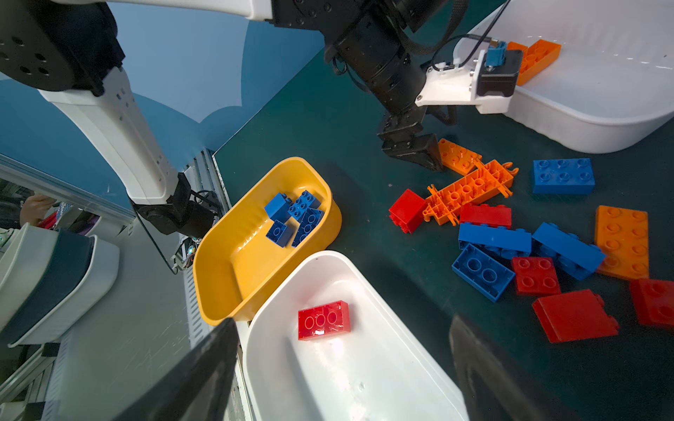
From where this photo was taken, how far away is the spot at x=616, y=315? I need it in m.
Estimated at 0.205 meters.
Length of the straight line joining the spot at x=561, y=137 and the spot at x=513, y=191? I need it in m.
I'd say 0.076 meters.
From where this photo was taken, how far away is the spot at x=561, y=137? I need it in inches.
10.9 inches or so.
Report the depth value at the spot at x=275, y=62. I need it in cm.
The spot at x=275, y=62 sits about 69.3 centimeters away.
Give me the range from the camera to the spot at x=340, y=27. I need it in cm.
It's roughly 21.5 centimeters from the lens.
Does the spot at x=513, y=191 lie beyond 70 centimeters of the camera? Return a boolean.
false
